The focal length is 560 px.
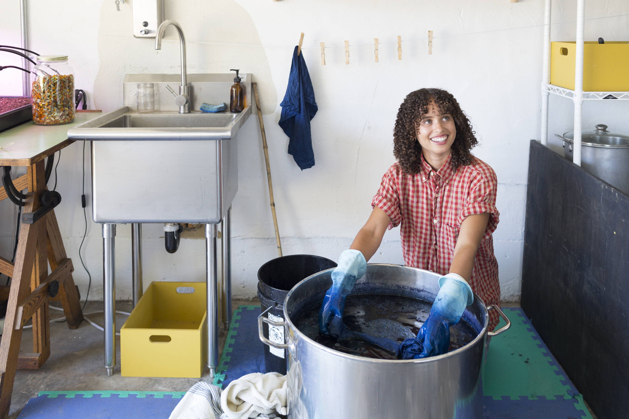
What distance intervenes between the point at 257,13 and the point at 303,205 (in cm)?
104

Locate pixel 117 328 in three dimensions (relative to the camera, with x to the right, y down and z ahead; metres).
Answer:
(-1.03, 0.62, 2.94)

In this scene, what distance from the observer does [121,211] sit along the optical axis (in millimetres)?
2307

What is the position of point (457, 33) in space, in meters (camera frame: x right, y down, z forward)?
(0.74, -0.91, 2.89)

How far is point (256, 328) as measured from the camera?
2.93 metres

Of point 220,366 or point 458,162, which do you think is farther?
point 220,366

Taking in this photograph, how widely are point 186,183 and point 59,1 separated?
136 centimetres

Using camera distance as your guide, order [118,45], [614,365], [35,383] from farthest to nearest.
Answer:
[118,45] → [35,383] → [614,365]

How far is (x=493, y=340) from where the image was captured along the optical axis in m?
2.81

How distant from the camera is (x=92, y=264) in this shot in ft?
10.6

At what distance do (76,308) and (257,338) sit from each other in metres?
0.96

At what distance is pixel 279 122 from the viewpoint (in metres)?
2.92

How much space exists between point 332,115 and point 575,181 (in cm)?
125

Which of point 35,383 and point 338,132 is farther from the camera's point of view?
point 338,132

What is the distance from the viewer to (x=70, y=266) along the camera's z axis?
2.74 metres

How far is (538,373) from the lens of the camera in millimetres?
2543

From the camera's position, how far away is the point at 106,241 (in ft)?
7.95

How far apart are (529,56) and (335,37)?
1017 mm

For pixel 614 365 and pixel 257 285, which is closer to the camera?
pixel 614 365

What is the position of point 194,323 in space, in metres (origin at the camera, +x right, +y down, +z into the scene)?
(-0.63, 0.60, 2.95)

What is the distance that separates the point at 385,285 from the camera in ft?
5.81

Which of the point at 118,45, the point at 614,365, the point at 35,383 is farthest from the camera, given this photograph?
the point at 118,45

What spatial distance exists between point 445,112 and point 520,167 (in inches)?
48.3
